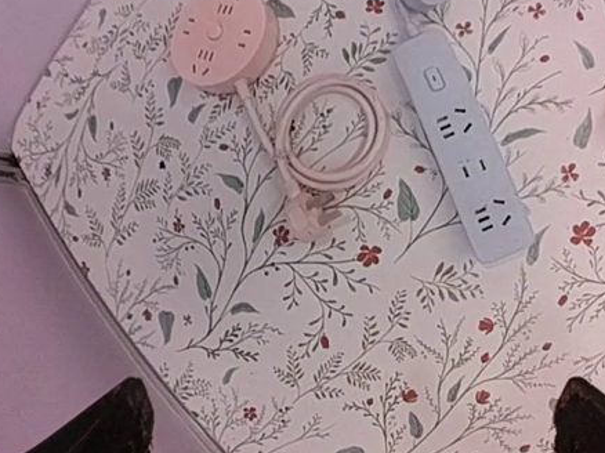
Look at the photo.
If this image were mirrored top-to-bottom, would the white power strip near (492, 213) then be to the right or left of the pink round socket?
right

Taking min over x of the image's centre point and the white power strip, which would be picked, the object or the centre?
the centre

